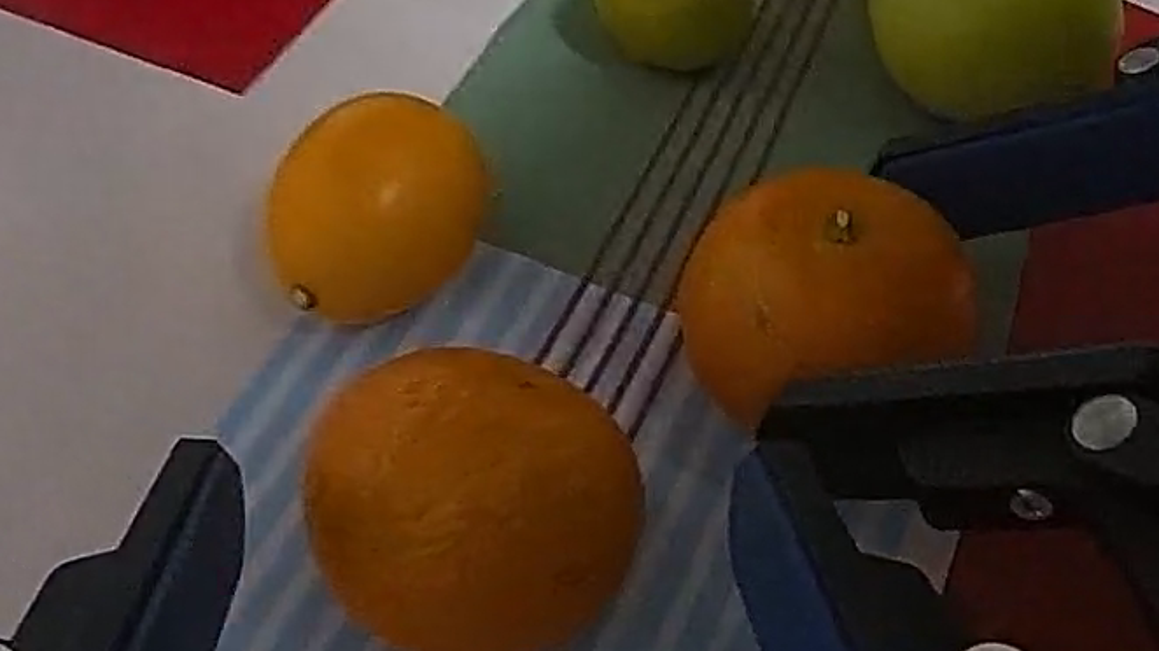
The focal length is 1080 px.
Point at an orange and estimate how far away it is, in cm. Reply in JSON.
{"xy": [473, 496], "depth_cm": 11.2}
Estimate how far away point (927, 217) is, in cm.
13.8
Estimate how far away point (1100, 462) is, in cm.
8.9
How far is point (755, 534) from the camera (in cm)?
10.8
